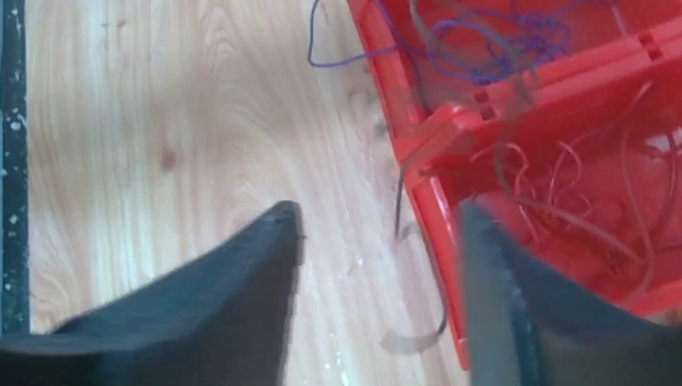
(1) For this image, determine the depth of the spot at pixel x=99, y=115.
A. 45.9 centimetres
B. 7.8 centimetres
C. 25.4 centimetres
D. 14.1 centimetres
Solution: A
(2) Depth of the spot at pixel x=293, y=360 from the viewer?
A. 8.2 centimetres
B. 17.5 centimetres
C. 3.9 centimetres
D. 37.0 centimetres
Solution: D
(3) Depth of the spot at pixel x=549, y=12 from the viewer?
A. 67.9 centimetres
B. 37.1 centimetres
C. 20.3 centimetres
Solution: B
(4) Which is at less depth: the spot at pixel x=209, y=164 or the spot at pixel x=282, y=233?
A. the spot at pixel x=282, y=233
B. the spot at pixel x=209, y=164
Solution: A
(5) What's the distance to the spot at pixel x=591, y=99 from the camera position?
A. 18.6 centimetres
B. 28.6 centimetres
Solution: B
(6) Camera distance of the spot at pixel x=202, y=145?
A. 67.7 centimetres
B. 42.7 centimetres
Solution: B
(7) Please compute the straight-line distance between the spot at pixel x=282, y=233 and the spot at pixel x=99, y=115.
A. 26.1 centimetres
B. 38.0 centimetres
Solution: B
